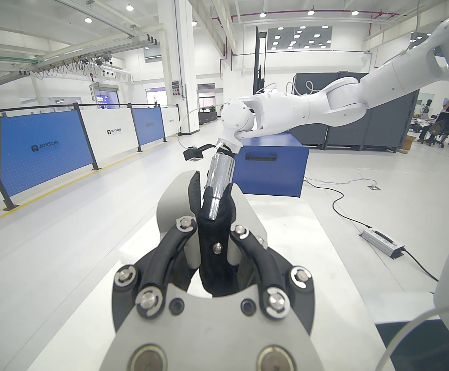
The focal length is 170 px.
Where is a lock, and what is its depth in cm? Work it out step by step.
Position in the image: (219, 180)
Edge pixels: (206, 184), (225, 188)
Size in the image = √((225 - 206)² + (188 - 184)²) = 19 px
Physical size ≈ 1.6 cm
Depth = focal length · physical size / size in the image = 170 · 1.6 / 19 = 14.3 cm
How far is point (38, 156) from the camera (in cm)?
222.8
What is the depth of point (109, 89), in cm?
610.3
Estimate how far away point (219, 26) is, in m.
6.51
